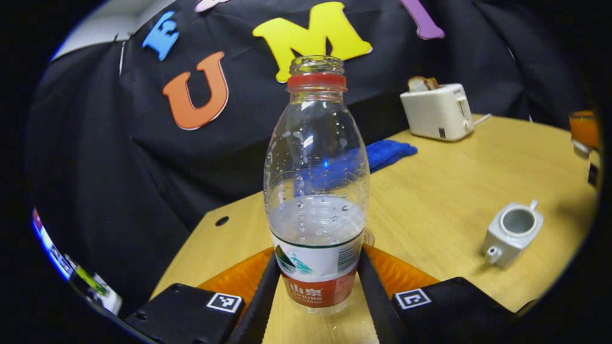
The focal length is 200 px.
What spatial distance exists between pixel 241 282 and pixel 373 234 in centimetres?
21.2

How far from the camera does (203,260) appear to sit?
1.135 feet

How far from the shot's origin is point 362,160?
9.8 cm

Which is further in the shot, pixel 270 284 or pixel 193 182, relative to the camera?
pixel 193 182

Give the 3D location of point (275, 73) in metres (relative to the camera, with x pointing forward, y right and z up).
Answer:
(0.517, -0.098, 0.337)

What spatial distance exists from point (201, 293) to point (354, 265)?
3.88 inches

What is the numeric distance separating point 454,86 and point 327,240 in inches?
23.97

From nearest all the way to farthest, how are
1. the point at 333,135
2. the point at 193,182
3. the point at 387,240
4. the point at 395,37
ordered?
the point at 333,135 → the point at 387,240 → the point at 395,37 → the point at 193,182

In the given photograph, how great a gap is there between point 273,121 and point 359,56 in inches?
14.28

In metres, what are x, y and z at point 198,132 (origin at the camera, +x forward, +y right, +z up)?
(0.578, -0.367, 0.151)

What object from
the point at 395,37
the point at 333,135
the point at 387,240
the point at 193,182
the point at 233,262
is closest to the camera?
the point at 333,135

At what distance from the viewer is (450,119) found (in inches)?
15.81

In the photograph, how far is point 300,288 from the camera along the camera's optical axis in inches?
4.49

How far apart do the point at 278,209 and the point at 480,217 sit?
0.267 m

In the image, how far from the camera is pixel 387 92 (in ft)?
1.749

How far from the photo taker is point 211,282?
8.8cm

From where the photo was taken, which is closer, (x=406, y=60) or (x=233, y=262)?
(x=233, y=262)

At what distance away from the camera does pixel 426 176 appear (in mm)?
333

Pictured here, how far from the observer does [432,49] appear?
18.69 inches

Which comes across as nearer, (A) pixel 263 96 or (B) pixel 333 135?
(B) pixel 333 135

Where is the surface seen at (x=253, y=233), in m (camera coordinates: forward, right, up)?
(0.394, -0.115, -0.152)

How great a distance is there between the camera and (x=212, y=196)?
669 mm

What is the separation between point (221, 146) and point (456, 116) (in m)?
0.714
